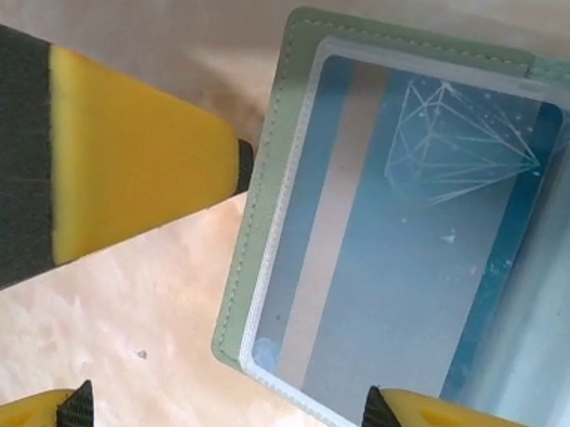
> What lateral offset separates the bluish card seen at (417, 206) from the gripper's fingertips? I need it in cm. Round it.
right 4 cm
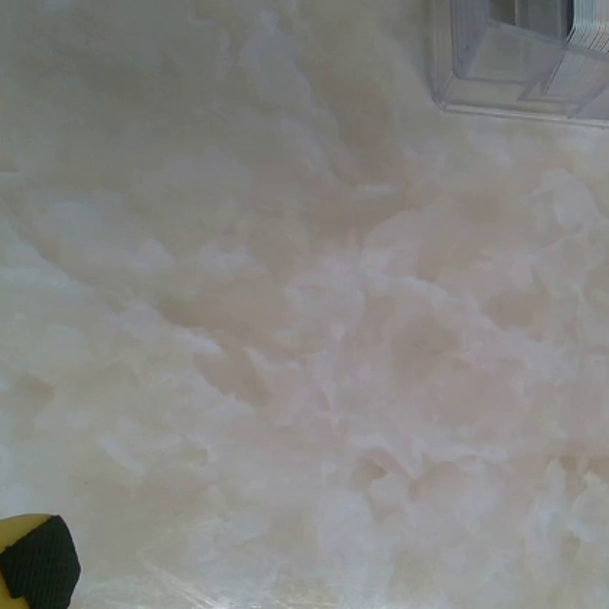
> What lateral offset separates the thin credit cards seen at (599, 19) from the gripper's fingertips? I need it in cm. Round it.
right 7 cm
